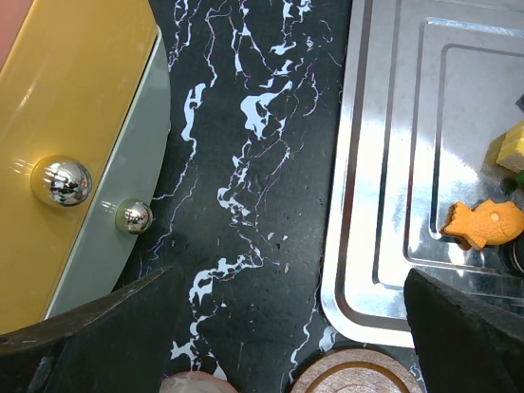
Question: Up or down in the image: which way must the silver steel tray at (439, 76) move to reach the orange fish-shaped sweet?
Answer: down

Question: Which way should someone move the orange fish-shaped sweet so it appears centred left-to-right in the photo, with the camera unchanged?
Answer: left

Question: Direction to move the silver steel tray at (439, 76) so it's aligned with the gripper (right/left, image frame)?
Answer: left

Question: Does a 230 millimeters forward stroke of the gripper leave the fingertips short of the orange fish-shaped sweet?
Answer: nope

